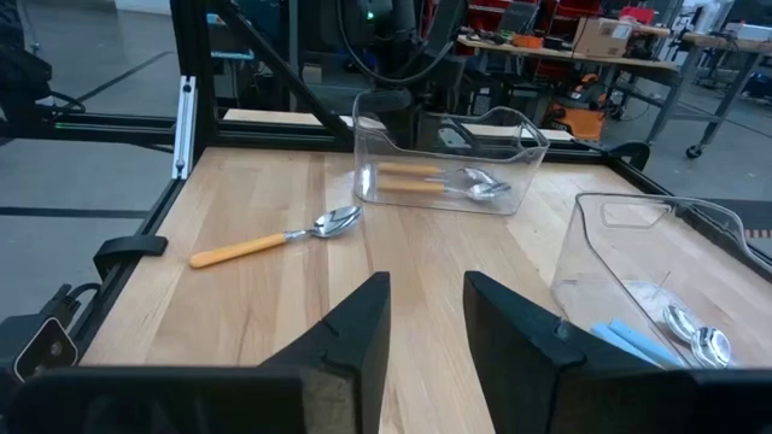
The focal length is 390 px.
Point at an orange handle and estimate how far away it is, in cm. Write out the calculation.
Position in the image: (208, 258)
Endpoints: (189, 262), (285, 238)
Apparent size = √((285 - 189)² + (262 - 238)²) = 99 px
True size ≈ 9.5 cm
Distance from the camera = focal length · true size / apparent size = 390 · 9.5 / 99 = 37.4 cm
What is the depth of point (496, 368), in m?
0.081
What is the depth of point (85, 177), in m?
2.001
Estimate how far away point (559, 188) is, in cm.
62.1
